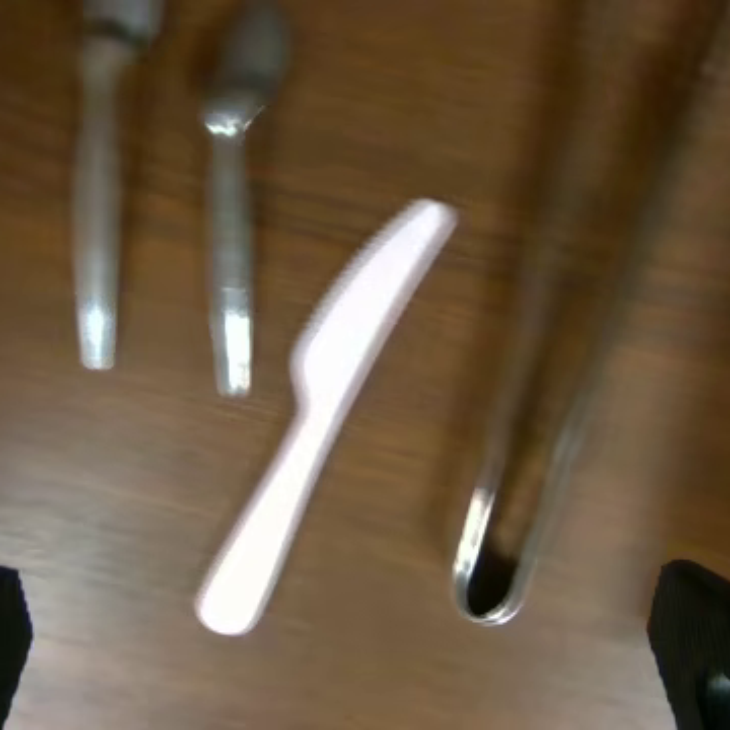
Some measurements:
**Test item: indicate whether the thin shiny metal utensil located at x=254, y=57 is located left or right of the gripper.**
left

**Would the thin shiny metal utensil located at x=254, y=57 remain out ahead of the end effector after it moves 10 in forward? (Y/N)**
N

